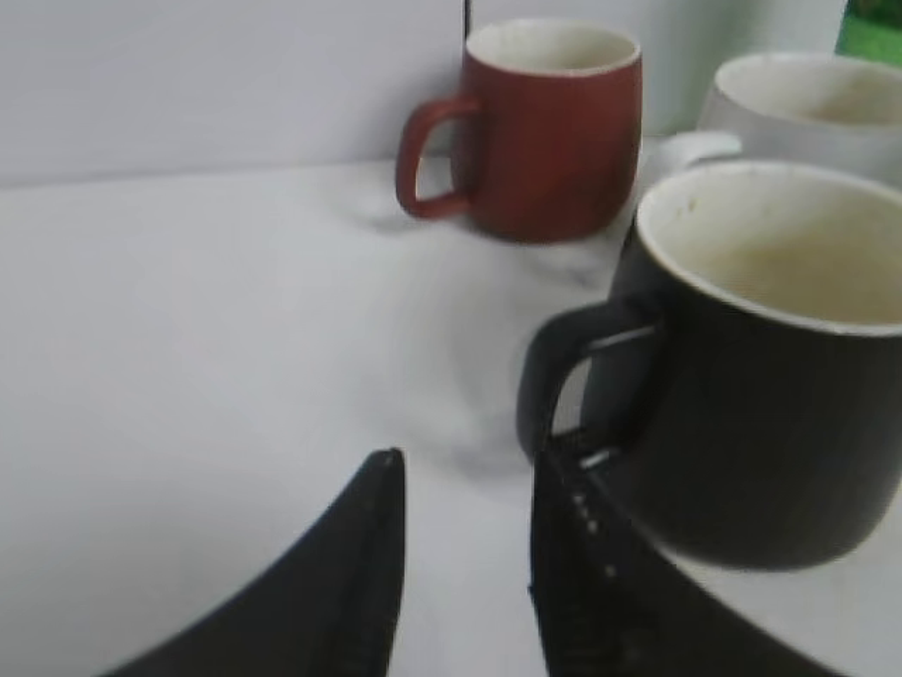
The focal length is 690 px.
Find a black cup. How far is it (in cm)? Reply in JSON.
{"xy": [740, 426], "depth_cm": 16.4}
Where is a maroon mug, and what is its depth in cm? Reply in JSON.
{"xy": [546, 109], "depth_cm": 28.8}
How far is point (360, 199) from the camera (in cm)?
36.5
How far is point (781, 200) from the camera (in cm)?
20.6
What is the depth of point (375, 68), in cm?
37.9
